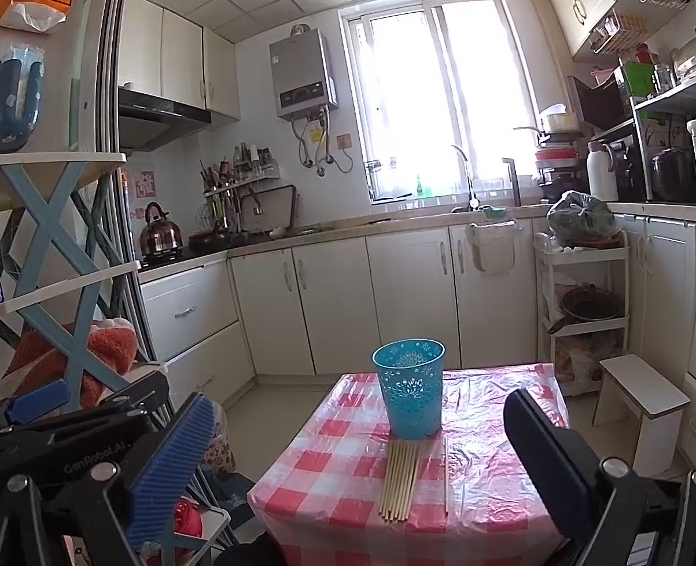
Let me know the depth of the upright blue perforated cup near (410,389). Roughly is fine. Tell me briefly.
Around 58 cm.
Figure out whether the point at (580,57) or the small table near (337,551) is nearer the camera. Answer in a sentence.
I'd say the small table near (337,551).
Is the point at (306,69) farther from the camera than the point at (323,539), or is it the other way around? Answer in a sentence.
The point at (306,69) is the farther one.
